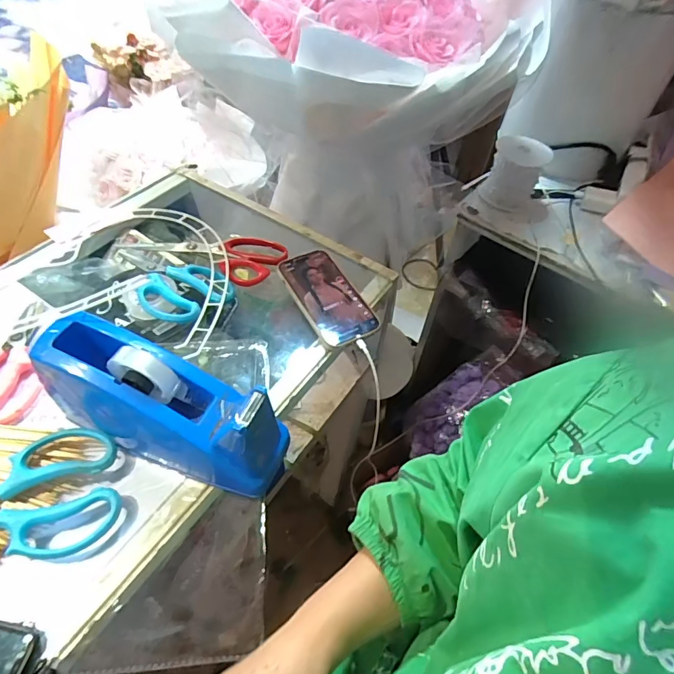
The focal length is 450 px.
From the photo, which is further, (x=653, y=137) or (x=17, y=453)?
(x=653, y=137)

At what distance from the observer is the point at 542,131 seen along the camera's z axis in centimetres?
84.0

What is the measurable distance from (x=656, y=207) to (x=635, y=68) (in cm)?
23.4

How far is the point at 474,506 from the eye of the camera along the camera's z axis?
23.2cm

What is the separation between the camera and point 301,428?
0.616 m

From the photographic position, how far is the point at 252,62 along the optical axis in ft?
1.467

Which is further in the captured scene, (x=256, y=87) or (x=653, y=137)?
(x=653, y=137)

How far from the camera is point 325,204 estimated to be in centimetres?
73.6

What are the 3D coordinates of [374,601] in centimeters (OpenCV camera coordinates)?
(2.5, 17.2, 29.0)

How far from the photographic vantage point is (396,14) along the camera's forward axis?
507mm

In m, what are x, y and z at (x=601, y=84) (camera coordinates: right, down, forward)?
(0.440, -0.419, 0.740)

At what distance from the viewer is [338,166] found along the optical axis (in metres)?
0.647

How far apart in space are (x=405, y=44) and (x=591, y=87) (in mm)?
428

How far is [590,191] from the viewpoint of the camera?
74.6cm

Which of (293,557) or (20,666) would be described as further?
(293,557)

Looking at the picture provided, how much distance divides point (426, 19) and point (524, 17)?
12.4 centimetres

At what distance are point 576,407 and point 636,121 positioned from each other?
918 millimetres

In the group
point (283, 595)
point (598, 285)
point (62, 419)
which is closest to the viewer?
point (62, 419)

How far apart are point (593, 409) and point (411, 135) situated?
19.59 inches

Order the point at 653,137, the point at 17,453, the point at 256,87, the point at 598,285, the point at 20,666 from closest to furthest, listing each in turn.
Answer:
1. the point at 20,666
2. the point at 17,453
3. the point at 256,87
4. the point at 598,285
5. the point at 653,137

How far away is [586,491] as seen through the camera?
153mm

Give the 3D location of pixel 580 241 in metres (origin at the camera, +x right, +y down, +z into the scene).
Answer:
(0.378, -0.149, 0.694)

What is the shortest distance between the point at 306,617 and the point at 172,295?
35.5 centimetres
